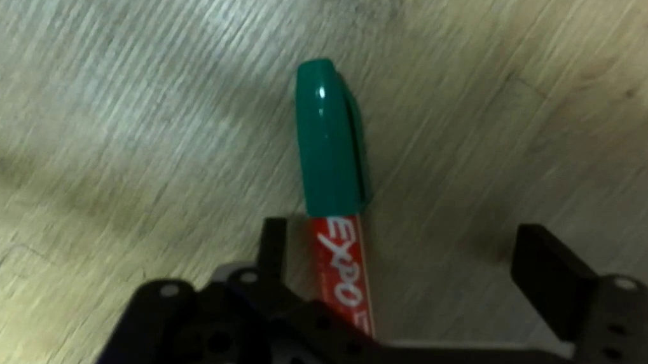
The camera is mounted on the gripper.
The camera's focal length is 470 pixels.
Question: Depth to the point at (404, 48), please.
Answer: Around 0.169 metres.

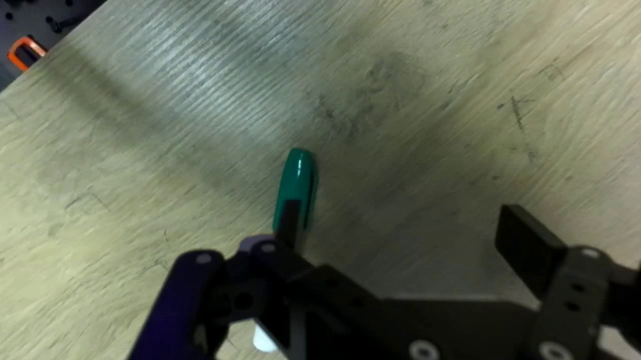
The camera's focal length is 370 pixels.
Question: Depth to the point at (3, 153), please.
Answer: Around 0.222 metres.

